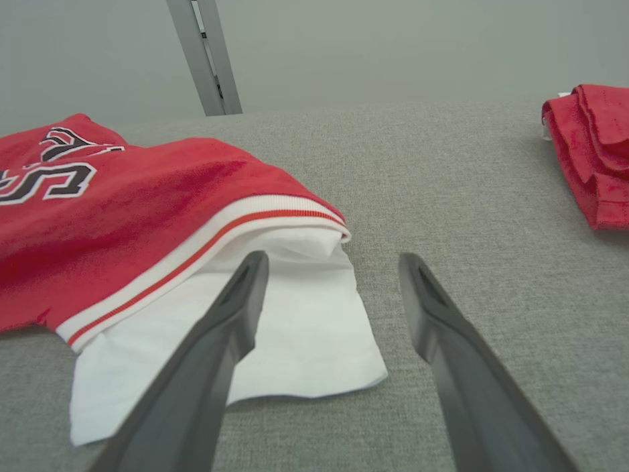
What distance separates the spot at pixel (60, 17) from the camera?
55.2 cm

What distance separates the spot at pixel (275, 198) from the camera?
15.5 cm

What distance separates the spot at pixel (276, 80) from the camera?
63.0 cm

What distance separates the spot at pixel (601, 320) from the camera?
14.6 cm

